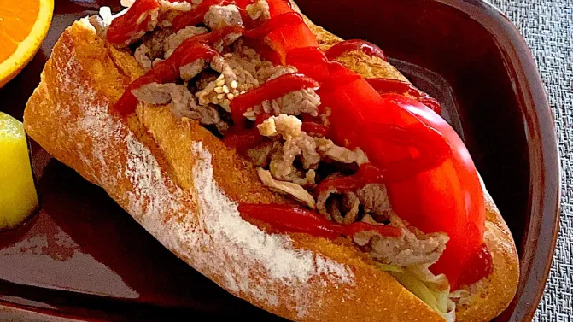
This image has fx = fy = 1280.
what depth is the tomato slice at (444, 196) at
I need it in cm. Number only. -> 37
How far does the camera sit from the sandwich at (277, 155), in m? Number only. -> 0.37
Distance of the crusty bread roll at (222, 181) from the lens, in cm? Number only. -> 37
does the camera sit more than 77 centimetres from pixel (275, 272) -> No
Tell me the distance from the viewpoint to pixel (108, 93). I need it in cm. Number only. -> 40
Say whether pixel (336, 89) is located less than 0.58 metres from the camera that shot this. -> Yes
